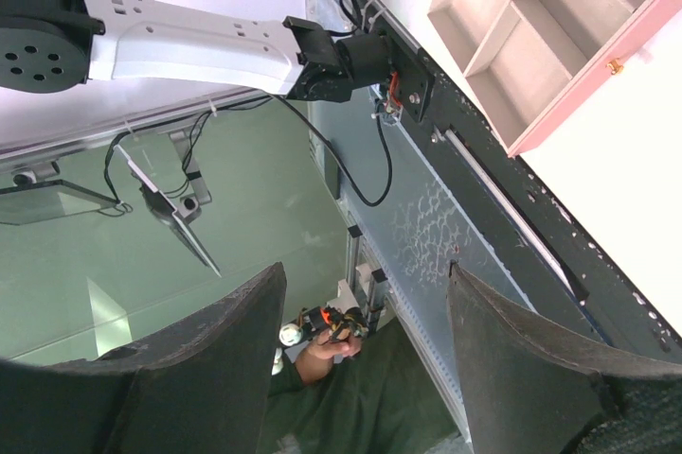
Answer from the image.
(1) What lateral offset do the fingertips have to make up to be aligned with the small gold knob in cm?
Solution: right: 15.4 cm
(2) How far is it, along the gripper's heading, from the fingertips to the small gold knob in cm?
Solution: ~15.4 cm
